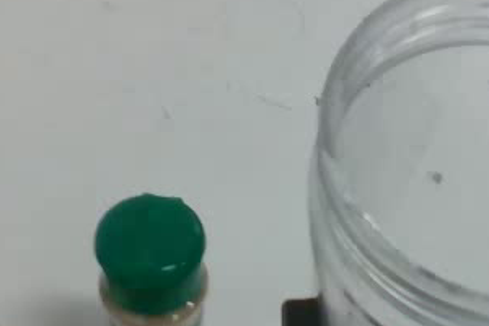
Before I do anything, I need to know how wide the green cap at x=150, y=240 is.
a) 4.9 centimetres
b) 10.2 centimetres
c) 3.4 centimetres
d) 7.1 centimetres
c)
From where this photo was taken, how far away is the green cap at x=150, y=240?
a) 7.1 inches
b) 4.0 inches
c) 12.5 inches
c)
